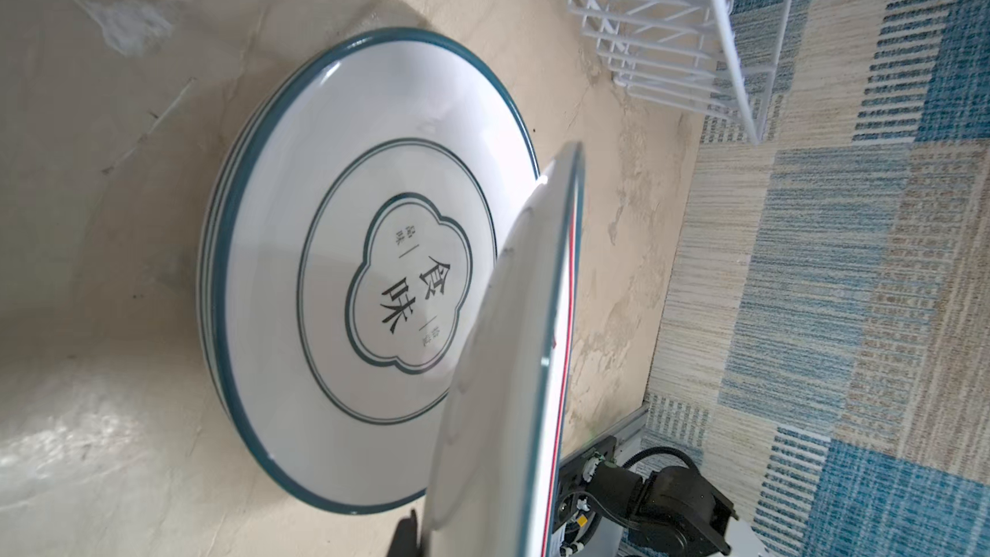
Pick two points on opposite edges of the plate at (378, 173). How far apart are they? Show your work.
Real size: about 16.7 cm
Opposite edges: (270, 475), (429, 32)
Size in the image = sqrt((429 - 270)^2 + (475 - 32)^2) = 471 px
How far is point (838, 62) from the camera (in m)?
0.58
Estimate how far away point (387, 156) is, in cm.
17.4
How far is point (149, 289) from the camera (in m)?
0.13
